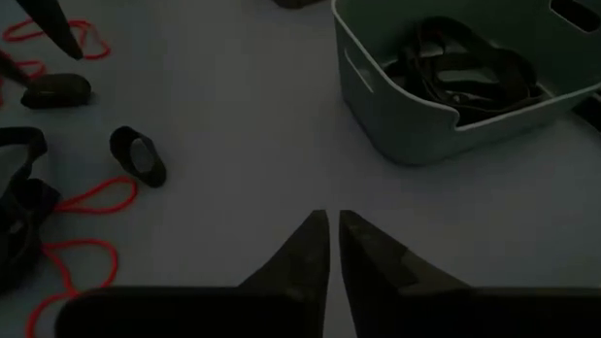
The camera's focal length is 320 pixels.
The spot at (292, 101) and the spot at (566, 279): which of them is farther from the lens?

spot at (292, 101)

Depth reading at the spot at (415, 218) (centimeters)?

22

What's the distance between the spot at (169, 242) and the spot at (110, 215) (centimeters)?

5

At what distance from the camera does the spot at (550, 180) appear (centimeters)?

24

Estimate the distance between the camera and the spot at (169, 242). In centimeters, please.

21

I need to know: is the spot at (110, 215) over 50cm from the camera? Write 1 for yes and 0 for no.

0

